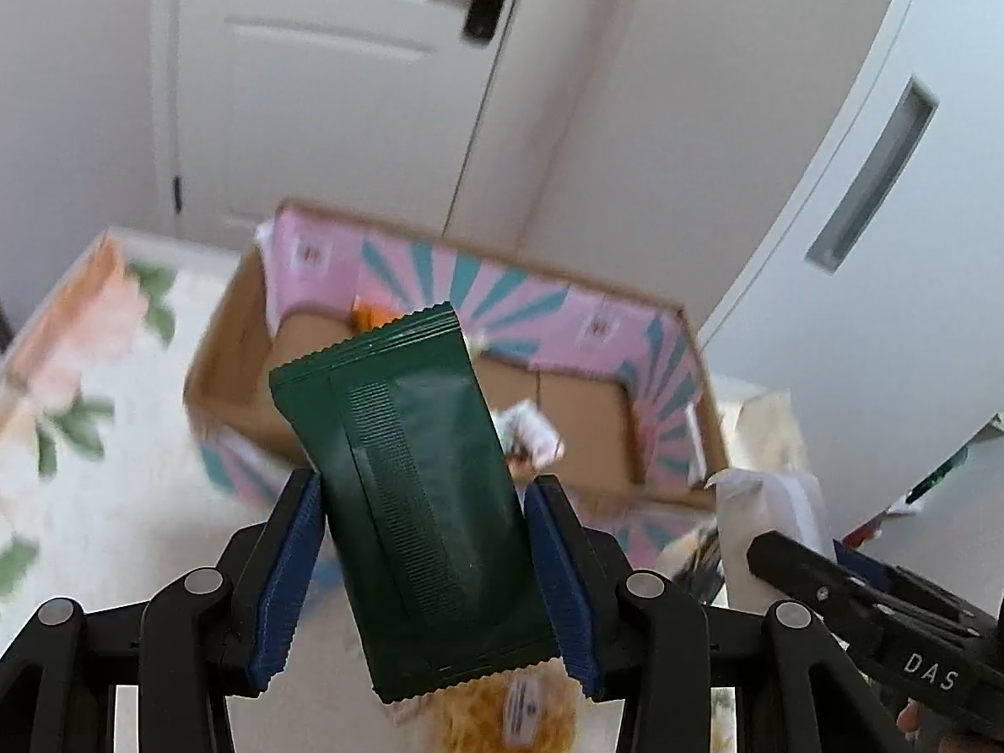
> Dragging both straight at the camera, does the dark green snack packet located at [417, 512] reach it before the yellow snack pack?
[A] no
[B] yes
[B] yes
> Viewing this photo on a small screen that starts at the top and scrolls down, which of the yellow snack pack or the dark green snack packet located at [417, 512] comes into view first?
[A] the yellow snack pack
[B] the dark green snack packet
[B] the dark green snack packet
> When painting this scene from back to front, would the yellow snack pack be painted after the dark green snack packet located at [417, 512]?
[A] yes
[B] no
[B] no
